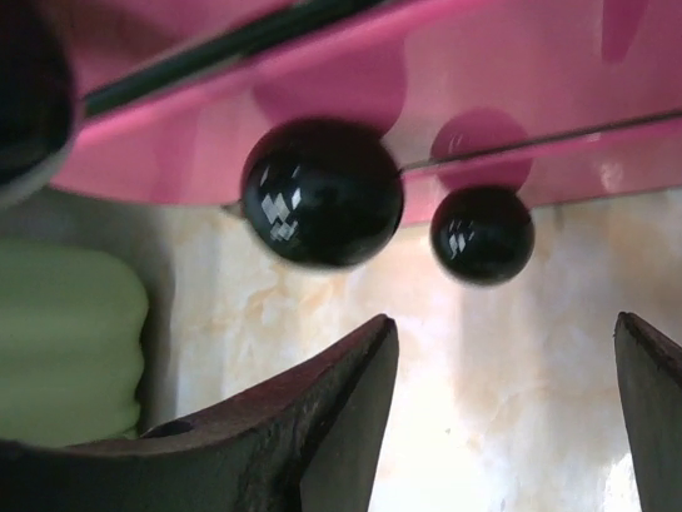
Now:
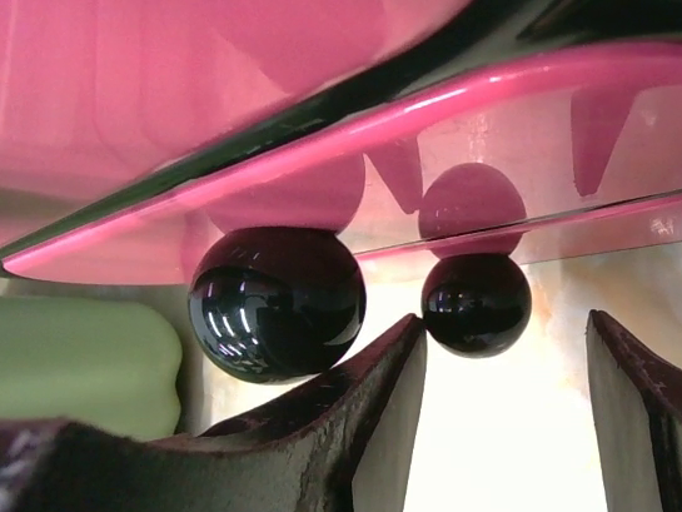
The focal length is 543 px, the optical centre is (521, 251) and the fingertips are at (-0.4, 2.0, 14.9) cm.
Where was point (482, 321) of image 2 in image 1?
[489, 250]
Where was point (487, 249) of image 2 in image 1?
[497, 179]
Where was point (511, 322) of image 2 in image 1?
[514, 253]
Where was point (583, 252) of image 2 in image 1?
[582, 195]
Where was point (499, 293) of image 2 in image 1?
[506, 224]
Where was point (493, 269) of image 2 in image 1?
[503, 200]
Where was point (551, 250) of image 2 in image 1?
[554, 190]
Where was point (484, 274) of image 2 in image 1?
[494, 204]
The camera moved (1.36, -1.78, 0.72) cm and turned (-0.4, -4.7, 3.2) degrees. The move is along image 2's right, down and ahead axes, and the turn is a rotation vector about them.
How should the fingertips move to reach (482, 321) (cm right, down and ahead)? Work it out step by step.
Match in image 1: (489, 250)
Lens distortion: small
Without the rotation = (489, 250) rotated by (0.4, 4.7, -3.2) degrees = (533, 247)
Disparity in y = 247 - 321 = -74 px
Pixels from centre = 247 - 251 = -4 px
Depth = (focal length · move down - pixels from centre · move ahead) / disparity = (543 · (-1.78) - (-4) · 0.72) / (-74) = (-966.54 - (-2.88)) / (-74) = -963.66 / (-74) = 13.0 cm
Right of the camera = (x - centre x) · depth / focal length = (482 - 521) · 13.0 / 543 = -0.9 cm
Down from the camera = (y - centre y) · depth / focal length = (321 - 251) · 13.0 / 543 = 1.7 cm
Offset = (right, down, depth) - fingertips = (-0.9, 1.7, 13.0) - (-0.4, 2.0, 14.9) = (-0.5, -0.3, -1.9) cm
Is that point where the fingertips would close? maybe
